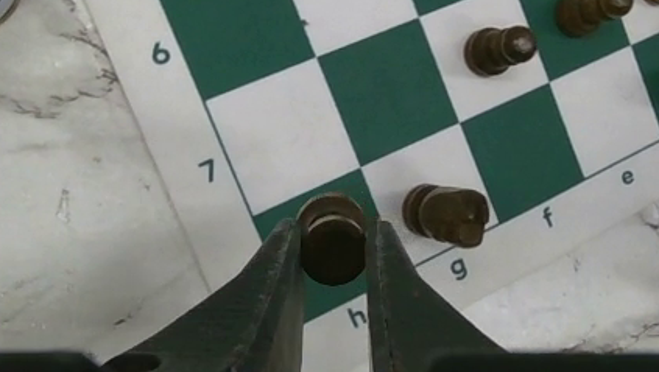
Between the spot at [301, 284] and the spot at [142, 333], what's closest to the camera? spot at [301, 284]
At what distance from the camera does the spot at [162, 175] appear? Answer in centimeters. 19.9
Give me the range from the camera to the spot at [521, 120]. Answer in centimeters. 22.6
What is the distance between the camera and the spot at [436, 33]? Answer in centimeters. 21.7
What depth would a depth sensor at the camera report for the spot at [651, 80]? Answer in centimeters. 23.8
